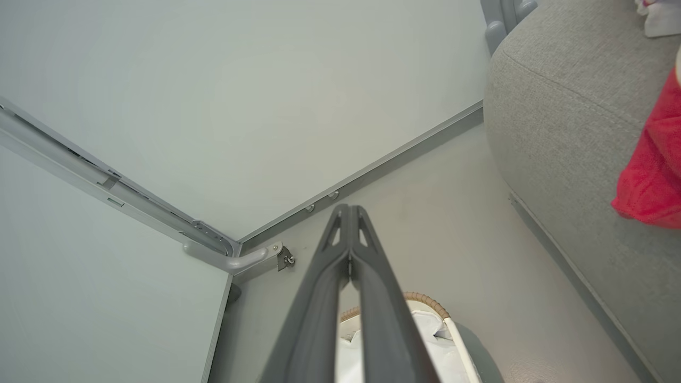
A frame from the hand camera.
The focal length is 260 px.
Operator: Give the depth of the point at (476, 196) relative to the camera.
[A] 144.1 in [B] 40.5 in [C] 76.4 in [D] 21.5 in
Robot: [D]
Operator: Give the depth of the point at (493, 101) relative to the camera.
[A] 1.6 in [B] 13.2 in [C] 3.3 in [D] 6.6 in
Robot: [B]
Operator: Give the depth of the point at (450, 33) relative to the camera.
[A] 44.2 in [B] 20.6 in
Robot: [B]
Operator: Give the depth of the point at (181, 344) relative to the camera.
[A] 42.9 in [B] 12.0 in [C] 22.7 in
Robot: [C]
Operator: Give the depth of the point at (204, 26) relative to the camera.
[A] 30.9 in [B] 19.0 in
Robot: [B]
